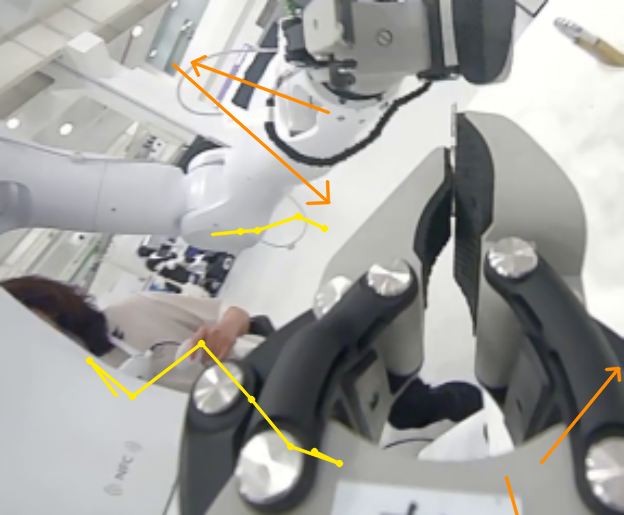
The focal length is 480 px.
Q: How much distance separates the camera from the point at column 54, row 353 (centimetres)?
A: 48.6
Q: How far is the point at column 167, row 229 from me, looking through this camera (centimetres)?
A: 65.5
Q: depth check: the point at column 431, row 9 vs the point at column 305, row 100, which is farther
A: point at column 305, row 100
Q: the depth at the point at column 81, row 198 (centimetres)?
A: 61.9
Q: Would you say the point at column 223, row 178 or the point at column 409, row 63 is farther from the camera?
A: point at column 223, row 178
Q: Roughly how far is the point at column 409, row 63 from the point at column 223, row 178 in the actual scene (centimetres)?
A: 33.5
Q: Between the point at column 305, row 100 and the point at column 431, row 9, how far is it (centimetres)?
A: 17.8
